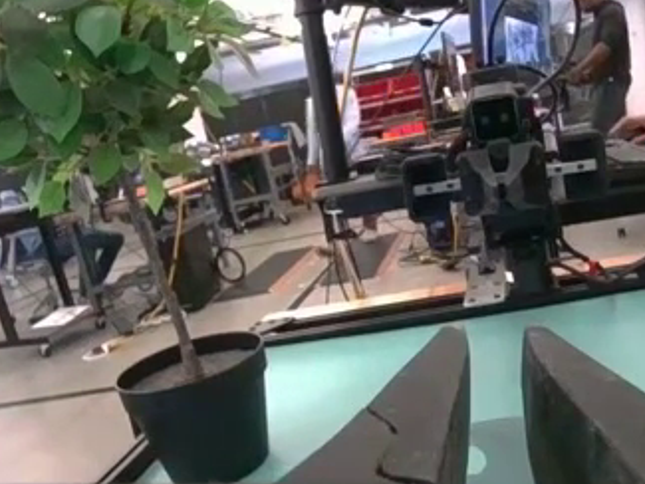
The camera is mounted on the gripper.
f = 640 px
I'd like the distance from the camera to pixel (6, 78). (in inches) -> approximately 16.7 in
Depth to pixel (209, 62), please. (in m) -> approximately 0.465 m
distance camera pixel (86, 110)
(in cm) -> approximately 44.7 cm
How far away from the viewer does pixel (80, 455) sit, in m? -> approximately 3.078 m
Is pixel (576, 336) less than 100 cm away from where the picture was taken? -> yes
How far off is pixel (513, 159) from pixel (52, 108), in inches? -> approximately 13.8 in
